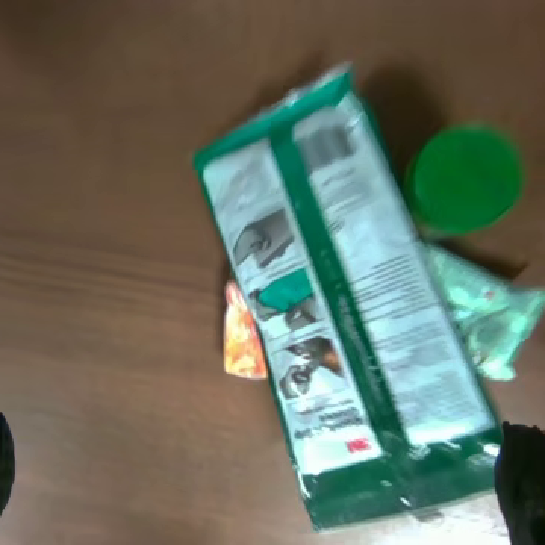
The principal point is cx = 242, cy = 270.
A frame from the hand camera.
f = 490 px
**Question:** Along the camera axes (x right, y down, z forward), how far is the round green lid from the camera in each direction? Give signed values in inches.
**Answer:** 5.5, -2.2, 12.2

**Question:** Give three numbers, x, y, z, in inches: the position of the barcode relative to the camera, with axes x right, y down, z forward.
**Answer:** 2.4, -3.6, 14.0

